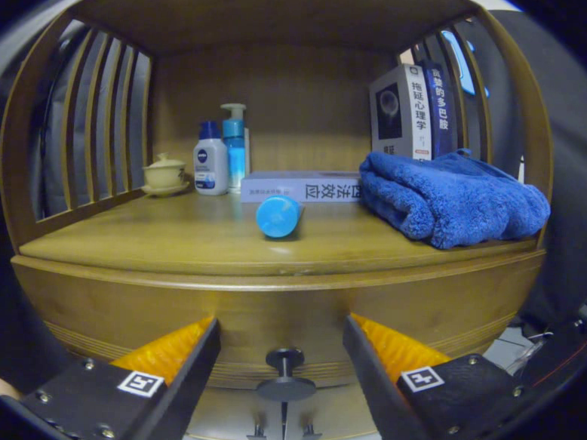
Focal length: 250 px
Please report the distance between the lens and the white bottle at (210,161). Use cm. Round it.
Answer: 37
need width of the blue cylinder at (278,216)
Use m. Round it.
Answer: 0.03
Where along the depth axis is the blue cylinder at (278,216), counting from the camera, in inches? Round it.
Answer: 7
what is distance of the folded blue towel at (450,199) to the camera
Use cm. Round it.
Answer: 14
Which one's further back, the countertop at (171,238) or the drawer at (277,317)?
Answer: countertop
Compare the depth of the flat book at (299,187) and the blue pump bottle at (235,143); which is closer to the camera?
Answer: flat book
